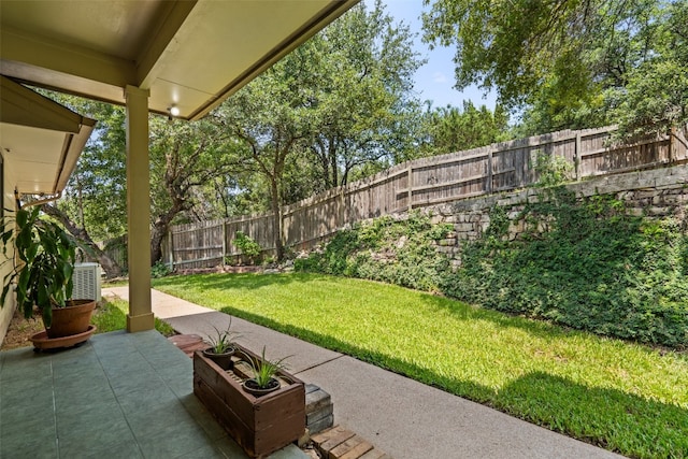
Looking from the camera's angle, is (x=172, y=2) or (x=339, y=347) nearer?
(x=172, y=2)

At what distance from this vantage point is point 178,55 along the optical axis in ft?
8.52

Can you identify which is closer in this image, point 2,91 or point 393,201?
point 2,91

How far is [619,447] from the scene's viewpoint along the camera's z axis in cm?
168

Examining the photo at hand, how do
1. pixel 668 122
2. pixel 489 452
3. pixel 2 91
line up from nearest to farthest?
pixel 489 452
pixel 2 91
pixel 668 122

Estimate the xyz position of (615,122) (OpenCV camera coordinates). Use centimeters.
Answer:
(494, -195, 573)

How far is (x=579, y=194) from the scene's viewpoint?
167 inches

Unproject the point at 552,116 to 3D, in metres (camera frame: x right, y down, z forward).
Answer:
(6.89, -3.74, 10.45)

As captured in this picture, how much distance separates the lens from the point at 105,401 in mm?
1888

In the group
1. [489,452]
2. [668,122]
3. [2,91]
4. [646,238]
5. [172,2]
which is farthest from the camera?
[668,122]

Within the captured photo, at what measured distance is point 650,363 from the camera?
2797 millimetres

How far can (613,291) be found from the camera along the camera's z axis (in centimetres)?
359

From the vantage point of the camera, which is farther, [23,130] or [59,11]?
[23,130]

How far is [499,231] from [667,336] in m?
2.26

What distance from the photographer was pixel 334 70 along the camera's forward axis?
28.4 ft

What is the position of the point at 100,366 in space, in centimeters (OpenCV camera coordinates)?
(-186, 104, 241)

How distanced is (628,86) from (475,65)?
11.6ft

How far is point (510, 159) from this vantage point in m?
5.99

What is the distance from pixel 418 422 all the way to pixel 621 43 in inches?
447

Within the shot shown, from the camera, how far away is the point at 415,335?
344 cm

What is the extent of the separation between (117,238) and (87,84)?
9613 millimetres

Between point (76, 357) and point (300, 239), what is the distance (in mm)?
6615

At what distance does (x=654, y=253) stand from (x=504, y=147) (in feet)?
10.3
